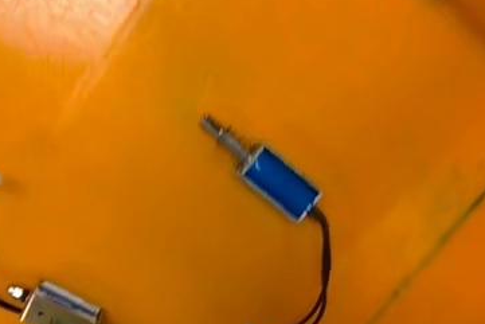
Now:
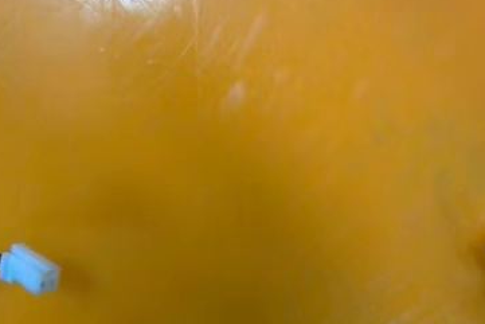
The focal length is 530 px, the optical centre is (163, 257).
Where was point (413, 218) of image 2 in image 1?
[163, 121]
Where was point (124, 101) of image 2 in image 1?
[14, 97]
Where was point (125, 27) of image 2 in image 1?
[6, 64]
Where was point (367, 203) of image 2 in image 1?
[140, 119]
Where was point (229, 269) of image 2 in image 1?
[84, 166]
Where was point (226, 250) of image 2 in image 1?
[80, 157]
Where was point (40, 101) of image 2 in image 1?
out of view
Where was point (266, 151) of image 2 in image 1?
[85, 105]
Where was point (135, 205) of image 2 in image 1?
[32, 144]
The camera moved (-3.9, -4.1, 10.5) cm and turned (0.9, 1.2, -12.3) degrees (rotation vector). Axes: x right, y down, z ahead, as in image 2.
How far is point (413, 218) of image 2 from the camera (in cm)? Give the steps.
Same point in image 1: (163, 121)
Lens distortion: small
Without the rotation = (163, 121) rotated by (-0.9, -1.2, 12.3) degrees = (180, 132)
Parallax in x = 180 - 413 = -233 px
Pixels from centre = 180 - 163 = 17 px
Depth = (focal length * move right - pixels from centre * move ahead) / parallax = (530 * (-3.9) - 17 * 10.5) / (-233) = (-2067 - 178.5) / (-233) = -2245.5 / (-233) = 9.6 cm
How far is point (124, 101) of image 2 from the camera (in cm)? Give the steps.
Same point in image 1: (14, 97)
Lens distortion: small
Without the rotation = (14, 97) rotated by (-0.9, -1.2, 12.3) degrees = (40, 76)
Parallax in x = 40 - 124 = -84 px
Pixels from centre = 40 - 163 = -123 px
Depth = (focal length * move right - pixels from centre * move ahead) / parallax = (530 * (-3.9) - (-123) * 10.5) / (-84) = (-2067 - (-1291.5)) / (-84) = -775.5 / (-84) = 9.2 cm
